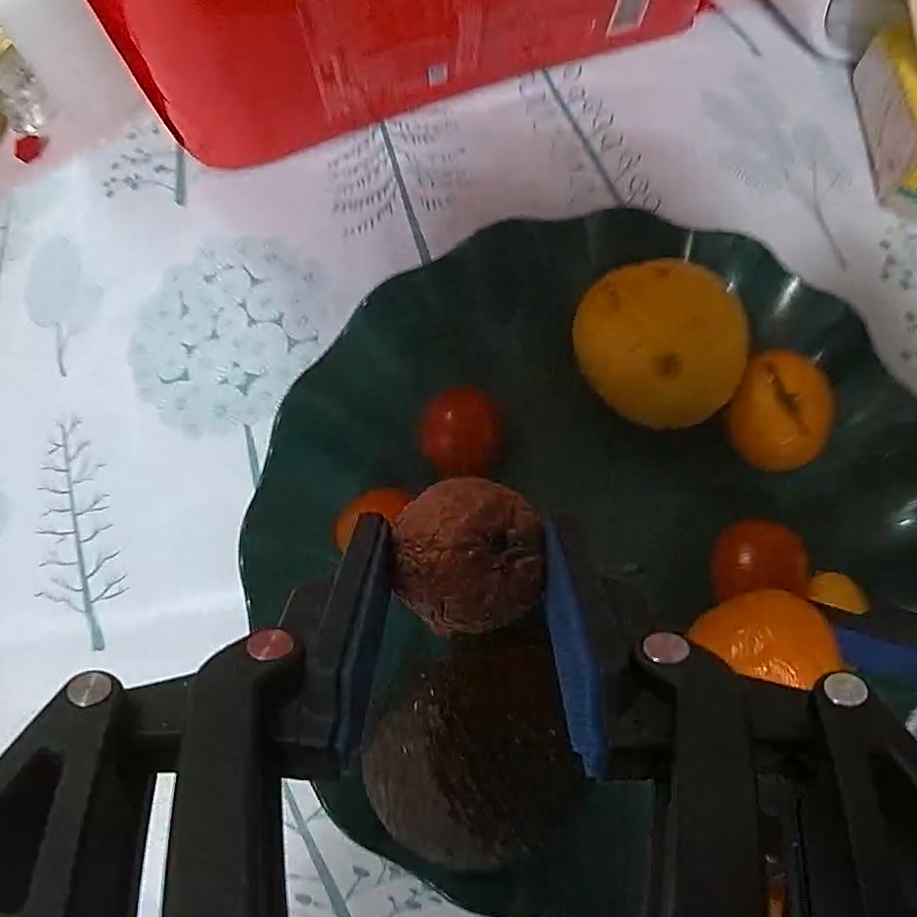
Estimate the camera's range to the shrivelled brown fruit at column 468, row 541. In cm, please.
10.4 centimeters
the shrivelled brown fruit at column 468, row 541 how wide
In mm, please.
27 millimeters
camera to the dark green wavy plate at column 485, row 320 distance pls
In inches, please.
8.0 inches
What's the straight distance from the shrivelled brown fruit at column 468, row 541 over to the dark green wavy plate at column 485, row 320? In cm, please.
11.2 centimeters
